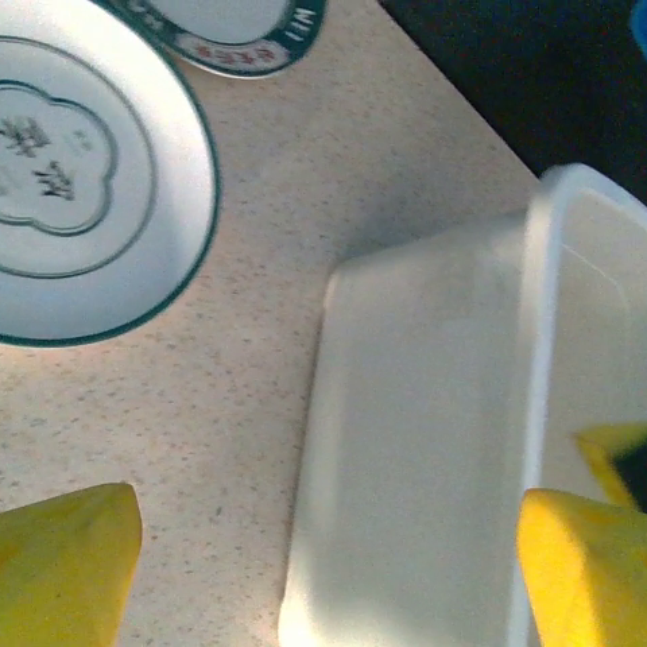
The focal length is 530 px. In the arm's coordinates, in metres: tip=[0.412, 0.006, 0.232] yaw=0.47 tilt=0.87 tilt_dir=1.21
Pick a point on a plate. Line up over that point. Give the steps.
Plate: pixel (54, 198)
Going straight down, the gripper lands at: (40, 413)
Offset right in the image ≈ 0.002 m
Offset up in the image ≈ 0.109 m
Image right, in the arm's axes = (cos(yaw), sin(yaw)) = (cos(0.47), sin(0.47)) = (0.892, 0.453)
Image up, in the arm's axes = (-sin(yaw), cos(yaw)) = (-0.453, 0.892)
Move = offset right × image right + offset up × image up = 0.002 × (0.892, 0.453) + 0.109 × (-0.453, 0.892) = (-0.048, 0.098) m
Goal = tip + move = (0.412, 0.006) + (-0.048, 0.098) = (0.364, 0.104) m
Distance to move = √((-0.048)² + 0.098²) = 0.109 m
Lined up before moving (within 0.02 m)? 0.109 ≥ 0.02, so no
